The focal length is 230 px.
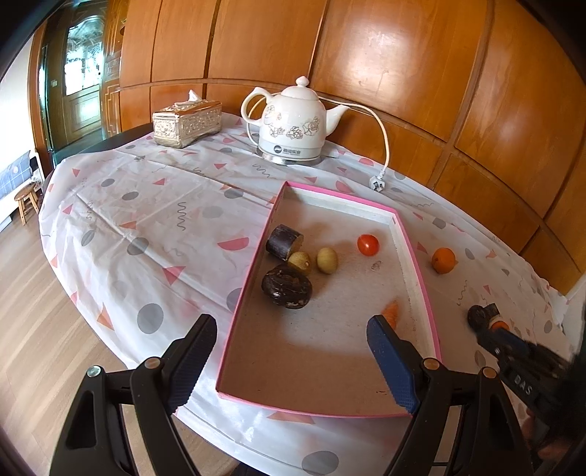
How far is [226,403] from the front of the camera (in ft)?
0.49

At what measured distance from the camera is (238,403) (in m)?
0.15

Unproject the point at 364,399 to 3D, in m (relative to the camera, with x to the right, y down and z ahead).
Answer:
(0.063, 0.123, 0.157)

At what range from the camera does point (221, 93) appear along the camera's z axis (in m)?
0.57

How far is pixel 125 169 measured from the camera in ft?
1.20

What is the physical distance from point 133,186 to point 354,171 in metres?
0.48

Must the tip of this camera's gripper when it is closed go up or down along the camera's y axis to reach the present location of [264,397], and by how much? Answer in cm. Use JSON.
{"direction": "down", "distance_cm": 7.5}

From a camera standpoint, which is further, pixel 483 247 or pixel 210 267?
pixel 483 247

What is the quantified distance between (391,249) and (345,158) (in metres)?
0.32

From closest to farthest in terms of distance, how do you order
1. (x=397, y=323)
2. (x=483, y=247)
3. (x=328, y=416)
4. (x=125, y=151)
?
(x=328, y=416) < (x=397, y=323) < (x=483, y=247) < (x=125, y=151)

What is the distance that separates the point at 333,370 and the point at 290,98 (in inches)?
18.51

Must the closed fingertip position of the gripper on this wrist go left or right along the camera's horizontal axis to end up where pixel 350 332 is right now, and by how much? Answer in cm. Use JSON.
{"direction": "right", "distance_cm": 5.7}

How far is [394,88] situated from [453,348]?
539 mm

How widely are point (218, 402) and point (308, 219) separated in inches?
10.09

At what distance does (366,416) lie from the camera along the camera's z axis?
12.3 centimetres

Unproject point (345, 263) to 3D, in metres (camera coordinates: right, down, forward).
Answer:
(0.066, 0.010, 0.269)

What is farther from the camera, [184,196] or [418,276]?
[184,196]

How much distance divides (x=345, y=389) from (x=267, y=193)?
0.987 ft

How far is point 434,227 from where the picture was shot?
38.6cm

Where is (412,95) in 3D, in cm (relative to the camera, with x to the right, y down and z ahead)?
(28.5, -37.4, 37.0)

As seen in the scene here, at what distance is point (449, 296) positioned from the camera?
0.27m

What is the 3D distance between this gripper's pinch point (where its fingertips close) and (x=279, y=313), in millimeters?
78

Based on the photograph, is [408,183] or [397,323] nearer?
[397,323]

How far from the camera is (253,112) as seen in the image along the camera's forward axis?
1.810ft

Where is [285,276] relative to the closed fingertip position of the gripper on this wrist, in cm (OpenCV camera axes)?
(-0.5, -1.6, 7.4)

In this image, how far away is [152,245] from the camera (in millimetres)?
237

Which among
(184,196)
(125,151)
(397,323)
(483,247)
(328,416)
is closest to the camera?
(328,416)
